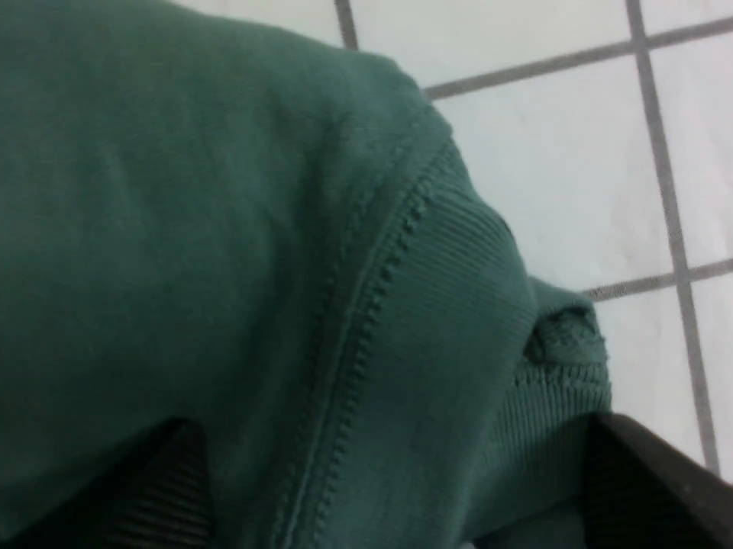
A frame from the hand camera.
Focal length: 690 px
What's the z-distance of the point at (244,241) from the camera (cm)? 10.8 cm
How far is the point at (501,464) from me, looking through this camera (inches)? 4.3 in
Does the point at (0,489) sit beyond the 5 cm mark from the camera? yes
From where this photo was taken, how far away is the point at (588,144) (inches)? 6.2 in
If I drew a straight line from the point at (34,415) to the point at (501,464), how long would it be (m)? 0.076 m
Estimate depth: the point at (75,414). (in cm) 11.4 cm
